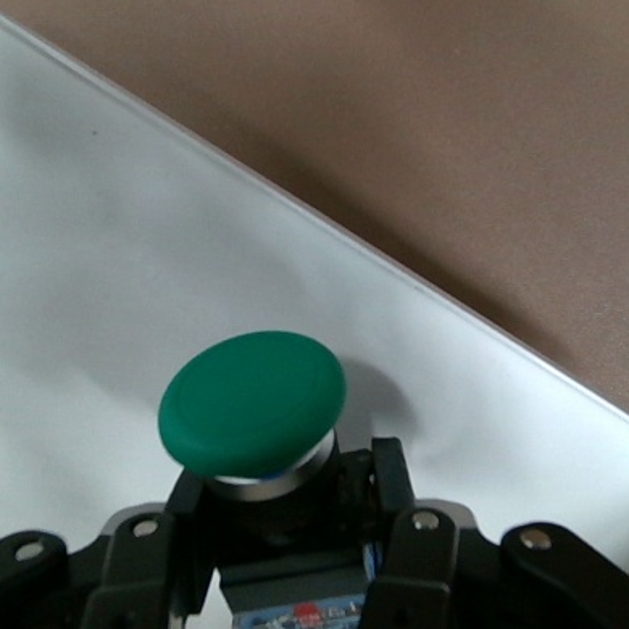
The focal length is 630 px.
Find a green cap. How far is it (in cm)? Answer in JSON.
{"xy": [255, 402], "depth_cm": 12.6}
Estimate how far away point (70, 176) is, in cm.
18.7
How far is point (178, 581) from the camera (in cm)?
10.9
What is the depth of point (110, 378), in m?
0.19
